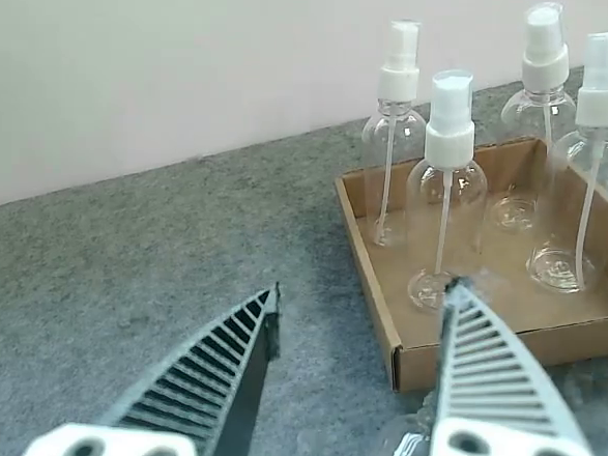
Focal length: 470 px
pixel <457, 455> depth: 7.2cm
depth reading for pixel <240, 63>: 42.4cm
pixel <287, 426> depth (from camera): 24.6cm
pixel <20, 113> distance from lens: 41.0cm
